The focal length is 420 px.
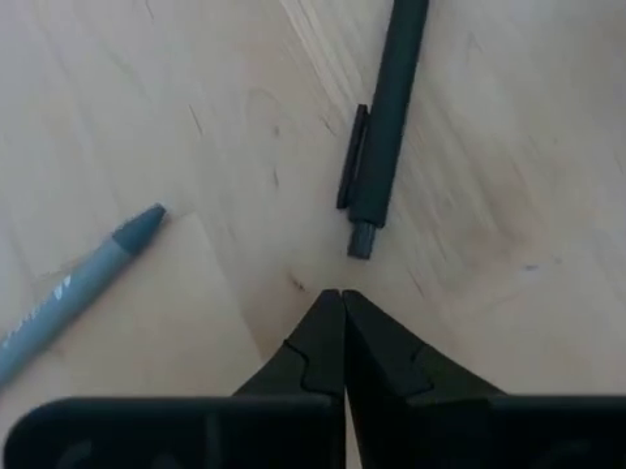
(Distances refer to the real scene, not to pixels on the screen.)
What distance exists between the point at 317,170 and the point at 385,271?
32 millimetres

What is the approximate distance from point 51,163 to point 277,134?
0.193 feet

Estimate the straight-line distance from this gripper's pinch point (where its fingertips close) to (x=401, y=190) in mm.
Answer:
35

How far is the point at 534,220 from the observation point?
0.368 feet

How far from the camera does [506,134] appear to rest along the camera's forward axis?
4.55 inches

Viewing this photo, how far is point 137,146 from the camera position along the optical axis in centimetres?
10.9

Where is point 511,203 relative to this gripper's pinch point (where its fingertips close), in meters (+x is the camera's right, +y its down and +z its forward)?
(0.045, -0.028, 0.003)

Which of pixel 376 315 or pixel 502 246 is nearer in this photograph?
pixel 376 315

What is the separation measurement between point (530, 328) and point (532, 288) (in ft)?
0.034

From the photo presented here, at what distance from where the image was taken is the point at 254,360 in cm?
10.2

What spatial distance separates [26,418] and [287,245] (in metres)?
0.076

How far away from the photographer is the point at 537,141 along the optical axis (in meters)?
0.116

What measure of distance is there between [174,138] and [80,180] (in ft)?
0.086

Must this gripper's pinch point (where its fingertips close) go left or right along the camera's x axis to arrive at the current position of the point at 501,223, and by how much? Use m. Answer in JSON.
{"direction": "right", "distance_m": 0.042}

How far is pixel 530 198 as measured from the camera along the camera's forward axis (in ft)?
0.371

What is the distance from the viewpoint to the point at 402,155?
113 millimetres

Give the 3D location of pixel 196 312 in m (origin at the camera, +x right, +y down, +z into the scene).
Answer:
(-0.029, 0.019, 0.103)

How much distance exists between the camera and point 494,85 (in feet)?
0.387

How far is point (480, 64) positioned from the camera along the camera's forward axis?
0.389ft

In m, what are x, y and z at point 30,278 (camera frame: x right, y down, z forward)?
(-0.070, 0.011, 0.102)

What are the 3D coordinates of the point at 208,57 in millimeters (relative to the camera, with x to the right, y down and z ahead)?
(-29, -48, 114)

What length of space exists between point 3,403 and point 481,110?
142 mm

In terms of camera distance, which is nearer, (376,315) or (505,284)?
(376,315)
